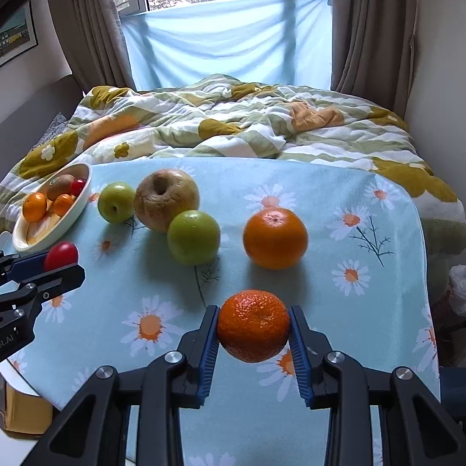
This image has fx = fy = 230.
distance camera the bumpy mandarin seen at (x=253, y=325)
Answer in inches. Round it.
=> 4 in or so.
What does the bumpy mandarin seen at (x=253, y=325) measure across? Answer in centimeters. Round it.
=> It measures about 3 cm.
